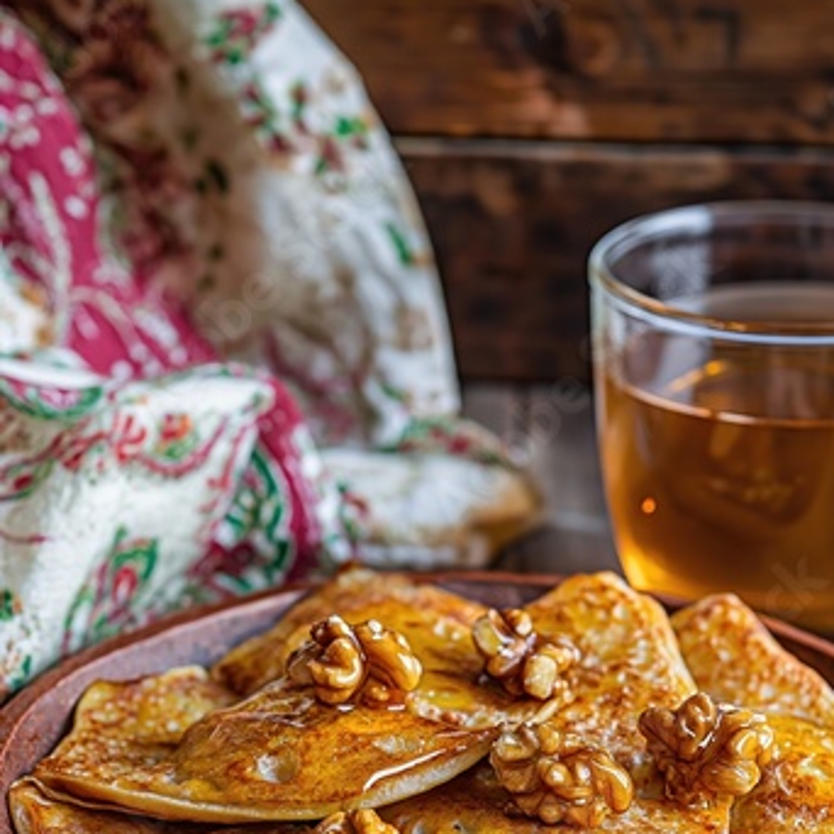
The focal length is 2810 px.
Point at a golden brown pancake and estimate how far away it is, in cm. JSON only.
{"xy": [291, 737], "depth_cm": 64.9}
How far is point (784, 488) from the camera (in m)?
0.804
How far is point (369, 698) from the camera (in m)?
0.656
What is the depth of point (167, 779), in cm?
65.3
